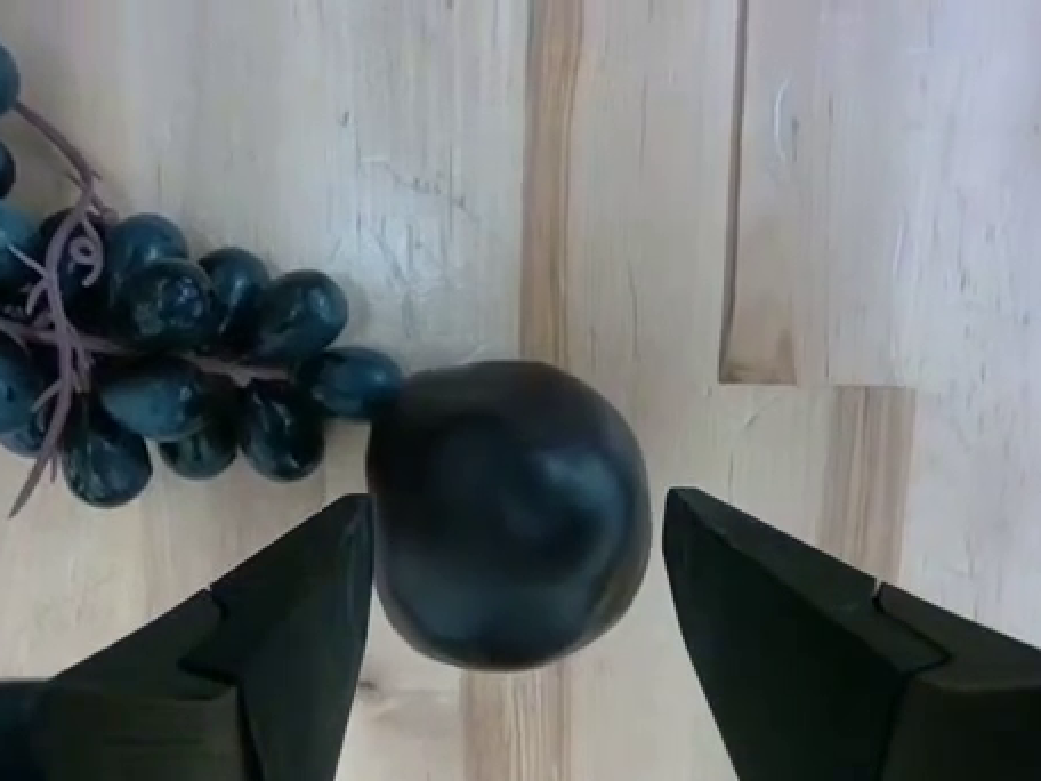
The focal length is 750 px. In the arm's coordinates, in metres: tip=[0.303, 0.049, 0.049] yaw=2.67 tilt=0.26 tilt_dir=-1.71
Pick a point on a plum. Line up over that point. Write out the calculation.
Plum: at (512, 514)
Where the gripper would land: (535, 514)
Gap right in the image ≈ -0.004 m
Gap up in the image ≈ 0.000 m
Image right, in the arm's axes = (cos(yaw), sin(yaw)) = (cos(2.67), sin(2.67)) = (-0.891, 0.454)
Image up, in the arm's axes = (-sin(yaw), cos(yaw)) = (-0.454, -0.891)
Move = gap right × image right + gap up × image up = -0.004 × (-0.891, 0.454) + 0.000 × (-0.454, -0.891) = (0.004, -0.002) m
Target = tip + move = (0.303, 0.049) + (0.004, -0.002) = (0.307, 0.047) m
Length of the move = √(0.004² + (-0.002)²) = 0.004 m
Lined up to begin with (within 0.02 m)? 0.004 < 0.02, so yes
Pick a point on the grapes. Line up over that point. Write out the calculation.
Grapes: at (7, 348)
Where the gripper would land: (535, 514)
Gap right in the image ≈ -0.094 m
Gap up in the image ≈ 0.026 m
Image right, in the arm's axes = (cos(yaw), sin(yaw)) = (cos(2.67), sin(2.67)) = (-0.891, 0.454)
Image up, in the arm's axes = (-sin(yaw), cos(yaw)) = (-0.454, -0.891)
Move = gap right × image right + gap up × image up = -0.094 × (-0.891, 0.454) + 0.026 × (-0.454, -0.891) = (0.072, -0.066) m
Target = tip + move = (0.303, 0.049) + (0.072, -0.066) = (0.375, -0.017) m
Length of the move = √(0.072² + (-0.066)²) = 0.098 m
Lined up to begin with (within 0.02 m)? 0.098 ≥ 0.02, so no
